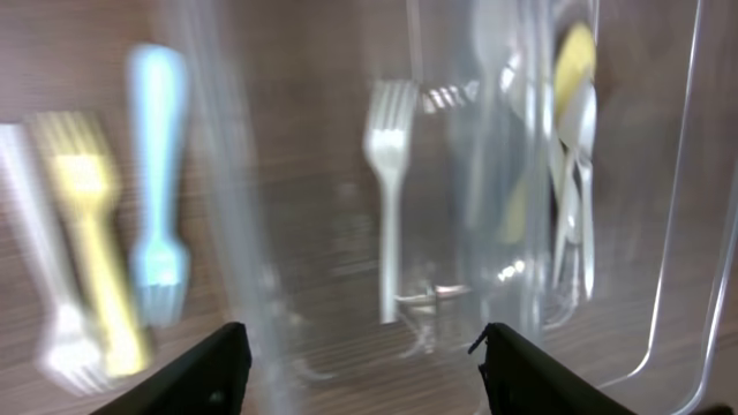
Q1. Could you tell me how far apart the point at (95, 181) and the point at (84, 58) really are, in cm? Digits only.
A1. 6.4

Q2. i need the depth for the point at (265, 135)
(Unit: cm) Digits only.
A2. 22.3

Q3. How far away from the viewer does the point at (441, 283) sit, in cm? Digits only.
A3. 28.2

Q4. How much extra depth does the point at (323, 325) have over the point at (84, 58), in cm? Digits only.
A4. 7.5

Q5. distance from camera to the point at (204, 175), in cm? Digits only.
A5. 22.0

